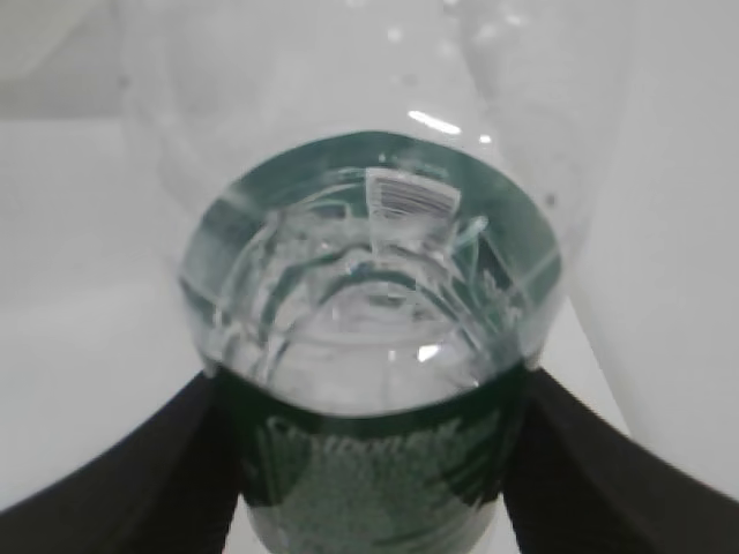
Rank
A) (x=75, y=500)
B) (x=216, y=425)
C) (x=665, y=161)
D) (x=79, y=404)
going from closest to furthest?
(x=75, y=500) < (x=216, y=425) < (x=79, y=404) < (x=665, y=161)

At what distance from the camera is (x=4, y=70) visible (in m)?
0.243

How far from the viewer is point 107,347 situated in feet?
0.760

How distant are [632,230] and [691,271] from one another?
0.043 metres

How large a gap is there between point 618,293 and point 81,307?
0.331m

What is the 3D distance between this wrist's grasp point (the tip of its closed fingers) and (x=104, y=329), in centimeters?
15.6

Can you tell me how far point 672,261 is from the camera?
360mm

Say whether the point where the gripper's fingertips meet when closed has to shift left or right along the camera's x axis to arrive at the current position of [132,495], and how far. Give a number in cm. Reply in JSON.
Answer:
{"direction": "left", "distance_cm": 2.8}

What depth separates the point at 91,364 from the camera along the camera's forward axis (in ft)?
0.743

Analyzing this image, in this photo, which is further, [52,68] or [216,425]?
[52,68]

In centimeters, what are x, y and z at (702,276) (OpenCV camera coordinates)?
(20.2, 1.2, 35.0)

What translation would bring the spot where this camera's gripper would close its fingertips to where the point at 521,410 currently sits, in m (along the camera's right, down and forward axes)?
(0.027, 0.002, -0.021)

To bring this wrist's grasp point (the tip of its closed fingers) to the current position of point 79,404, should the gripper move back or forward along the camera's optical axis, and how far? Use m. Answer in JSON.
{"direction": "forward", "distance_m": 0.099}

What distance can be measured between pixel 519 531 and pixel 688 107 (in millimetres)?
306

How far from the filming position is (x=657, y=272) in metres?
0.369

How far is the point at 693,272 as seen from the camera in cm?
35.2

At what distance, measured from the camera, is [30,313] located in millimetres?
220

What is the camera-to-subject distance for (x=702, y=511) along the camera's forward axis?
65mm

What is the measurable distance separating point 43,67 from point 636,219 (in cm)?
34.3

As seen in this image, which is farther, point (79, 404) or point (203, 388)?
point (79, 404)

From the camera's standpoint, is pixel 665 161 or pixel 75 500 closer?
pixel 75 500

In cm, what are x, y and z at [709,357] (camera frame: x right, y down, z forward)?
(21.1, 6.3, 35.8)

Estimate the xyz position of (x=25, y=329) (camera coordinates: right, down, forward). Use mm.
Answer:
(-132, 28, 218)

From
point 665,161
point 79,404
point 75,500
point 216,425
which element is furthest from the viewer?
point 665,161

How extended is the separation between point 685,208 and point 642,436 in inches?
6.63

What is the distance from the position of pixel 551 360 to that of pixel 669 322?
79 mm

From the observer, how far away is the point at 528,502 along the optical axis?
9.9cm
